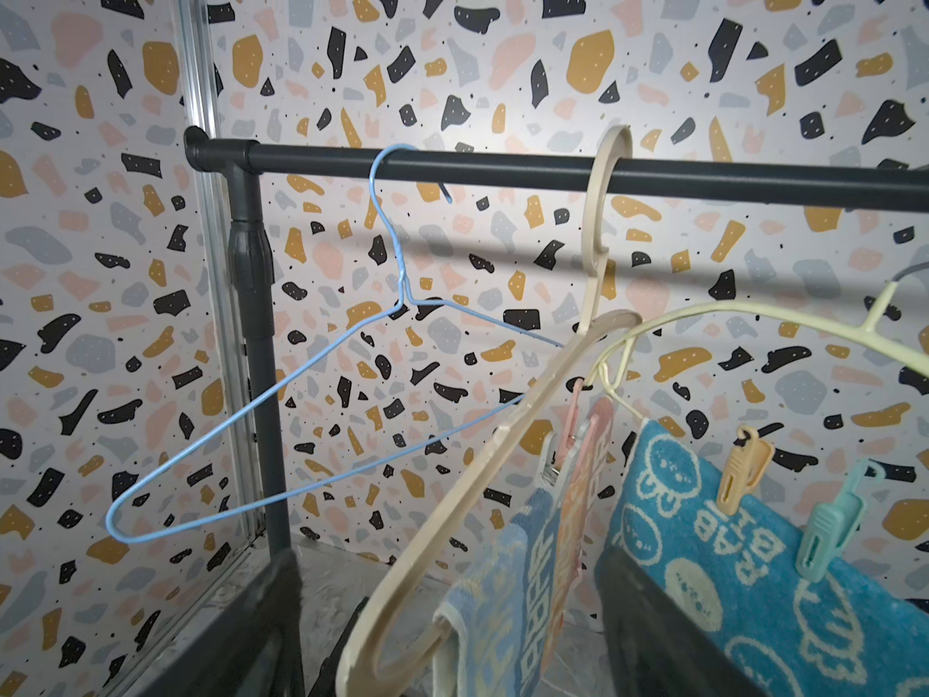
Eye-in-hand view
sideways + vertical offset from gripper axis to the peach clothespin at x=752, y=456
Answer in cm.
right: 20.5 cm, then down: 9.5 cm
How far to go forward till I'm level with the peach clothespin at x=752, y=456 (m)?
0.148 m
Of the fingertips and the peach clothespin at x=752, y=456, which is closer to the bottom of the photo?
the fingertips
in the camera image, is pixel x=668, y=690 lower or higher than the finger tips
lower
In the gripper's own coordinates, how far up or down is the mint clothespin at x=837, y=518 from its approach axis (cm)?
down: 10.1 cm
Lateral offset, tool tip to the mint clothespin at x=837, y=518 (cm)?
right: 22.7 cm
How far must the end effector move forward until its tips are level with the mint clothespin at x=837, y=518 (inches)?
4.1 in
